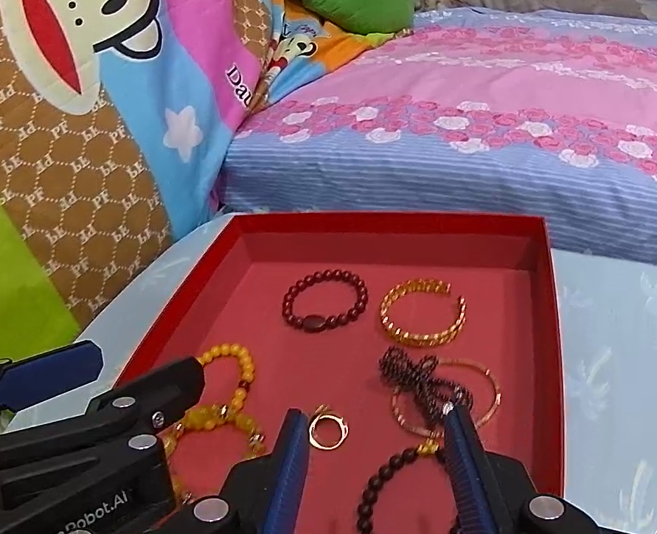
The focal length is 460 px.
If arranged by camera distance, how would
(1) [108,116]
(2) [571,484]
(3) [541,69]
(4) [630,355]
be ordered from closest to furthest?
(2) [571,484], (4) [630,355], (1) [108,116], (3) [541,69]

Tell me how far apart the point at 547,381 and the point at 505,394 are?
0.031 metres

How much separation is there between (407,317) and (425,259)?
55 millimetres

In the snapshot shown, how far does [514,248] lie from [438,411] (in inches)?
5.47

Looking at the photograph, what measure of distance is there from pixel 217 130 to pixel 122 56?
155mm

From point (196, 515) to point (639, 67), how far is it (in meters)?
0.841

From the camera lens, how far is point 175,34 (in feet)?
1.478

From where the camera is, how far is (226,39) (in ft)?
1.742

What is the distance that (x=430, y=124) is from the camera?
465 mm

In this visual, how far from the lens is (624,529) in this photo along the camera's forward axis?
0.158 meters

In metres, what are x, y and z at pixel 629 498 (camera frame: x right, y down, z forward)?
(0.148, 0.113, 0.169)

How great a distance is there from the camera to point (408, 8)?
2.812 ft

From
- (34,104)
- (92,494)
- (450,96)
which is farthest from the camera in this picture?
(450,96)

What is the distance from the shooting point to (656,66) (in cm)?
58.9

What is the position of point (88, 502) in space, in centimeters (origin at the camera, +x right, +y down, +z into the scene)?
(-5.2, 4.7, 7.7)

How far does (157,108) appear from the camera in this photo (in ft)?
1.405

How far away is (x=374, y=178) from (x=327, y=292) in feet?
0.491

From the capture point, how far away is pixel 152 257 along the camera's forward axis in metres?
0.444

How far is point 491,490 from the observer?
0.077 meters

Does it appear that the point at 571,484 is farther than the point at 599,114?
No

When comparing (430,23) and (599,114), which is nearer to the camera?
(599,114)

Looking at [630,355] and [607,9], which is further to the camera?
[607,9]

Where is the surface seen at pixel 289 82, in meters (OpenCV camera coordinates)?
(-0.062, -0.275, 0.644)
